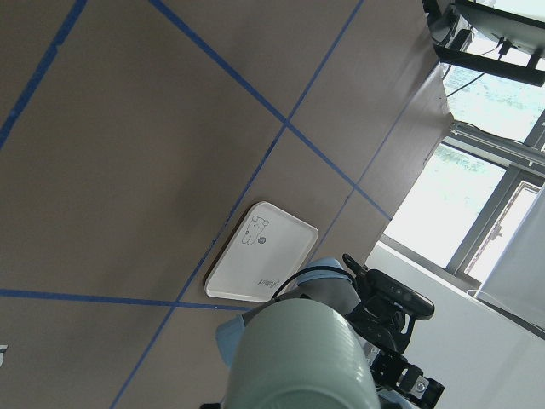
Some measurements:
Q: How far back from the lens is point (256, 350)?
A: 15.8 centimetres.
Q: How far back from the lens is point (281, 234)?
A: 89.8 centimetres.
Q: How far back from the lens is point (490, 228)?
A: 244.8 centimetres.
Q: How far back from the lens is point (123, 252)?
A: 59.7 centimetres.
Q: How far back from the lens is point (369, 157)?
A: 103.4 centimetres.
Q: How far back from the lens is point (117, 227)?
A: 56.9 centimetres.
